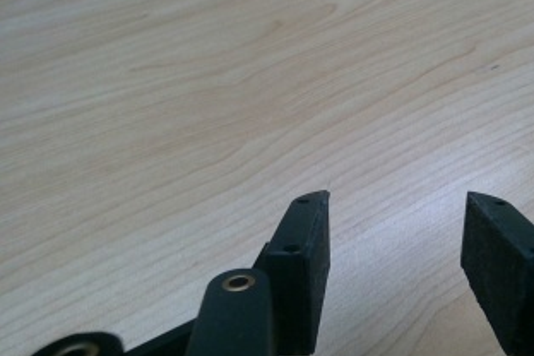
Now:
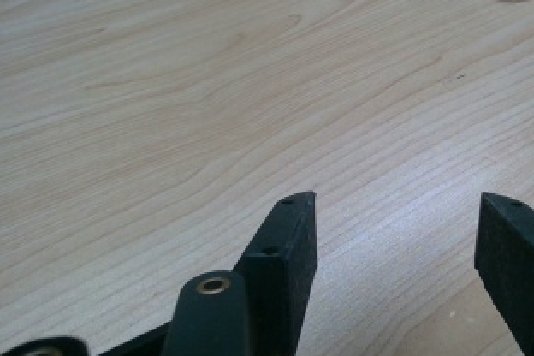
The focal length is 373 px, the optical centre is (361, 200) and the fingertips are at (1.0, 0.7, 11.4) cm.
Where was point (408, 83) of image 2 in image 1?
[441, 72]
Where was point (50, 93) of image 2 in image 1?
[99, 74]
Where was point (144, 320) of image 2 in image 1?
[184, 288]
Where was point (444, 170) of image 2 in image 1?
[476, 157]
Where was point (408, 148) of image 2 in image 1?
[440, 135]
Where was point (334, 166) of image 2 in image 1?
[367, 150]
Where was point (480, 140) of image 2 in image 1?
[513, 129]
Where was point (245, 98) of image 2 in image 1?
[282, 82]
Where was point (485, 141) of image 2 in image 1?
[518, 131]
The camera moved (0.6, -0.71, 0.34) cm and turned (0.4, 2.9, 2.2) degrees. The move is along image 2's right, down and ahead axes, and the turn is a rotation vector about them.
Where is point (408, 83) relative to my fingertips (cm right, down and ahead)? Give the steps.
Match in image 1: (441, 72)
Lens distortion: small
Without the rotation = (441, 72) rotated by (-0.4, -2.9, -2.2) degrees = (416, 73)
Shift in y = 73 − 83 = -10 px
Pixels from centre = 73 − 200 = -127 px
Depth = (focal length × move down − pixels from centre × move ahead) ÷ shift = (373 × (-0.71) − (-127) × 0.34) ÷ (-10) = (-264.83 − (-43.18)) ÷ (-10) = -221.65 ÷ (-10) = 22.2 cm
Right of the camera = (x − centre x) × depth ÷ focal length = (408 − 361) × 22.2 ÷ 373 = 2.8 cm
Down from the camera = (y − centre y) × depth ÷ focal length = (83 − 200) × 22.2 ÷ 373 = -7.0 cm
From the fingertips = (right, down, depth) − fingertips = (2.8, -7.0, 22.2) − (1.0, 0.7, 11.4) = (1.8, -7.7, 10.8) cm
Would closing now pinch that exact spot? no
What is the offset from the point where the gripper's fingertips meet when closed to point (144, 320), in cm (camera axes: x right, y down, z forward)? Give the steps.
Match in image 1: (184, 288)
Lens distortion: small
Without the rotation = (184, 288) rotated by (-0.4, -2.9, -2.2) degrees = (164, 300)
Shift in x = 164 − 144 = 20 px
Pixels from centre = 164 − 361 = -197 px
Depth = (focal length × move right − pixels from centre × move ahead) ÷ shift = (373 × 0.6 − (-197) × 0.34) ÷ 20 = (223.8 − (-66.98)) ÷ 20 = 290.78 ÷ 20 = 14.5 cm
Right of the camera = (x − centre x) × depth ÷ focal length = (144 − 361) × 14.5 ÷ 373 = -8.4 cm
Down from the camera = (y − centre y) × depth ÷ focal length = (320 − 200) × 14.5 ÷ 373 = 4.7 cm
From the fingertips = (right, down, depth) − fingertips = (-8.4, 4.7, 14.5) − (1.0, 0.7, 11.4) = (-9.4, 4.0, 3.1) cm
Would closing now pinch that exact spot? no
